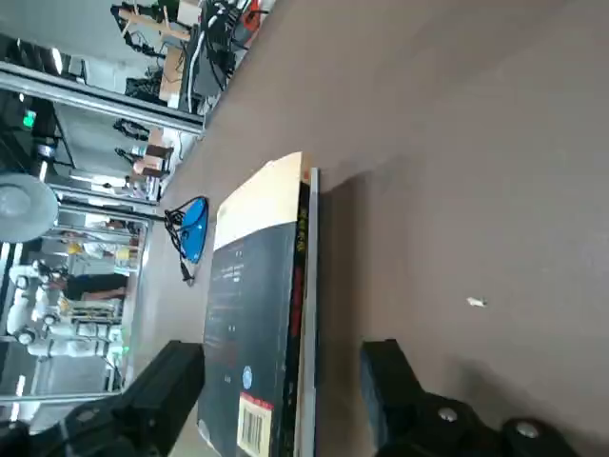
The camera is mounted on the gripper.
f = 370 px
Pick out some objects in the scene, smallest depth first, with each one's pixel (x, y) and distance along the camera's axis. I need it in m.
1. black book: [247, 401], 0.238 m
2. blue disc: [193, 230], 0.742 m

